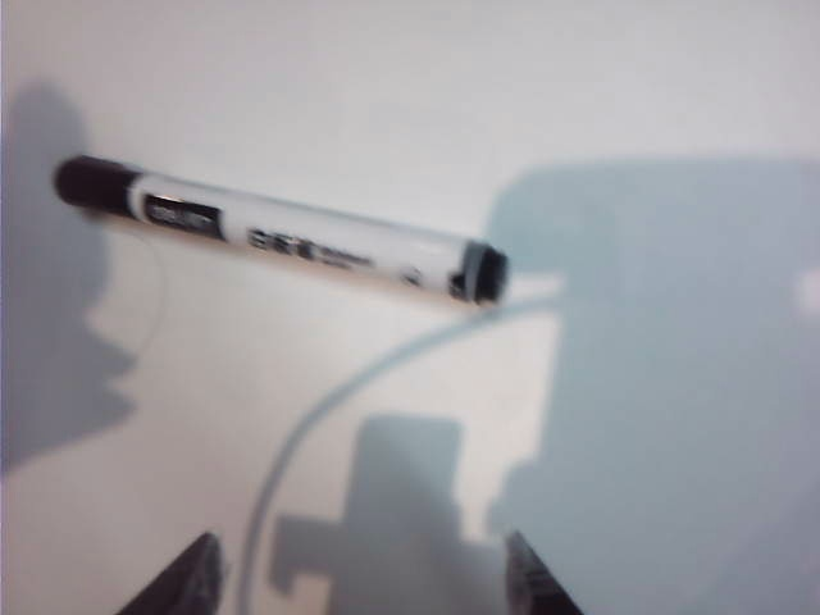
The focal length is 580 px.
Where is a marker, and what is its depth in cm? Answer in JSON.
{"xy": [437, 262], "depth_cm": 14.4}
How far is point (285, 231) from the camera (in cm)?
15.8
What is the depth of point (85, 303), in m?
0.194
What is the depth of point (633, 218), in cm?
14.3
